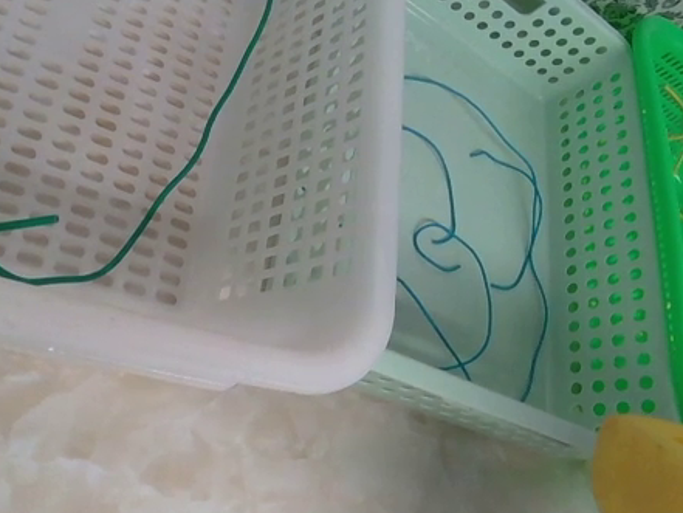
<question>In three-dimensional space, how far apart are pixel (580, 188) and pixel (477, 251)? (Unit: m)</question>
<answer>Approx. 0.113 m</answer>
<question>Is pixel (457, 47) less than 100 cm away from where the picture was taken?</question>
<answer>Yes</answer>
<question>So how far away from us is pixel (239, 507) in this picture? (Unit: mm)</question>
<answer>Approx. 285 mm</answer>
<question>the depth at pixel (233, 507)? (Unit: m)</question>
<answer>Approx. 0.283 m</answer>
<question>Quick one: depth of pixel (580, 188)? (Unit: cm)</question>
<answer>Approx. 48.7 cm</answer>
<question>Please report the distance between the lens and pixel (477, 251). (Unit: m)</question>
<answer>Approx. 0.439 m</answer>
